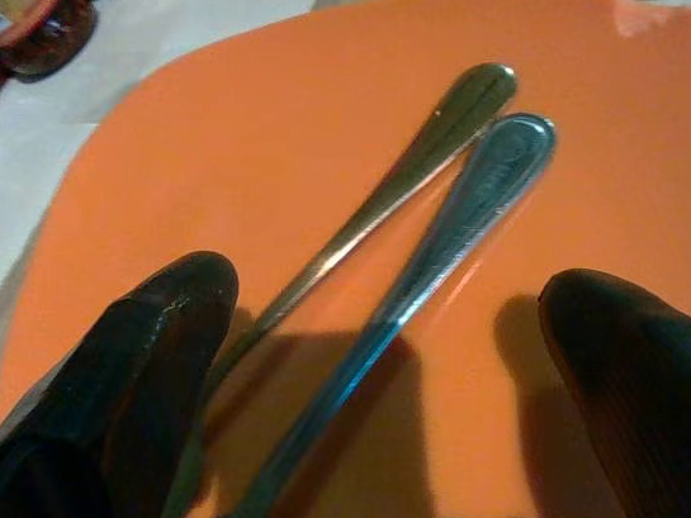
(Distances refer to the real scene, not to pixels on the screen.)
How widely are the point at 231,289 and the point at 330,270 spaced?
0.041m

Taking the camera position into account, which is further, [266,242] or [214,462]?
[266,242]

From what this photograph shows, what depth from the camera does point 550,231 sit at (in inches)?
4.74

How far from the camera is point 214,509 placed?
12.2cm

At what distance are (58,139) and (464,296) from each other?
22.7cm

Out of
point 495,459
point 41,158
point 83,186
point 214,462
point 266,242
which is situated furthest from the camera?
point 41,158

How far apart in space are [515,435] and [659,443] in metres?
0.039

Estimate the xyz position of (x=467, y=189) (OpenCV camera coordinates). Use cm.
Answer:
(3.1, -1.8, 13.2)

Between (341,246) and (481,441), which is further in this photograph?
(341,246)

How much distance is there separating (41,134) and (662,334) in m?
0.290

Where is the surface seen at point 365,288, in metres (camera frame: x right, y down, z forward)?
(0.005, 0.008, 0.133)

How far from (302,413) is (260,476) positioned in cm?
1.7

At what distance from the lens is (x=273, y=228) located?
0.154 meters

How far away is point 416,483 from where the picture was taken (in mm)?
108

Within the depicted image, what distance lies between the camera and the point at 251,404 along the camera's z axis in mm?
130

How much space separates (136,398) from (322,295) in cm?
7.6

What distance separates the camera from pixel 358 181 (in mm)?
149

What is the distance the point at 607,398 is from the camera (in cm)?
7.9

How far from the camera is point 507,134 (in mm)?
133

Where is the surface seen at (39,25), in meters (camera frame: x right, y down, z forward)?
(-0.163, -0.124, 0.268)

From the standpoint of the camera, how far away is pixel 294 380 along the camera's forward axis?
0.129 meters

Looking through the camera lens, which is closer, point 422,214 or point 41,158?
point 422,214

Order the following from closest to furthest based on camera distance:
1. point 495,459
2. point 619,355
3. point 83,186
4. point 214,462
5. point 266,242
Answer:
1. point 619,355
2. point 495,459
3. point 214,462
4. point 266,242
5. point 83,186
